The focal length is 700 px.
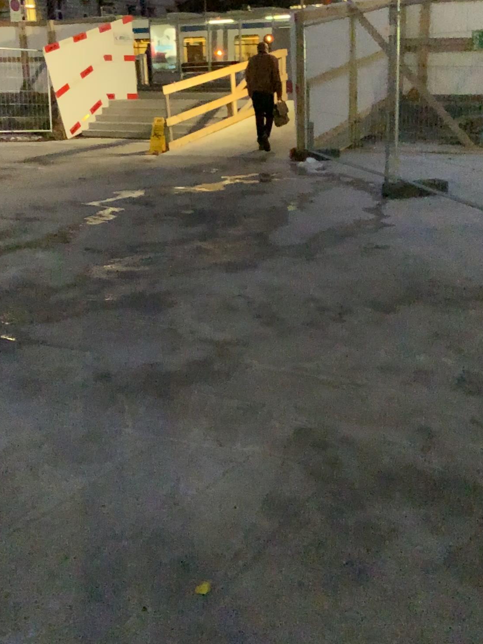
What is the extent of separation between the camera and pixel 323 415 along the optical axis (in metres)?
3.07

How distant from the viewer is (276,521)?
240 centimetres

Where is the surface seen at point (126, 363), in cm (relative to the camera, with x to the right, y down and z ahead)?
(-60, 22, 364)

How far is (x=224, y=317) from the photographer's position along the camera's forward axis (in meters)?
4.22

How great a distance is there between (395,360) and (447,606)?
1.69 metres

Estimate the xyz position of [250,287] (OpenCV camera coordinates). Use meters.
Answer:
(0.06, -0.23, 4.71)

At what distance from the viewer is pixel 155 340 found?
3.92 m

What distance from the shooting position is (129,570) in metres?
2.20

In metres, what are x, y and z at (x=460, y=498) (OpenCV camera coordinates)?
(0.77, 0.62, 2.47)

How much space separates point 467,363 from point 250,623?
6.47 ft

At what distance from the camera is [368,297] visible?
4.45 metres

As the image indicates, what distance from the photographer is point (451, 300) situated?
14.2 feet

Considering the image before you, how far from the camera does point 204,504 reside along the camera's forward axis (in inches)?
98.7

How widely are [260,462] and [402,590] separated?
0.81m

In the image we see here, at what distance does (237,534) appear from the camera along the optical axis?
7.69 feet

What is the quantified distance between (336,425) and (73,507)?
1.13 meters
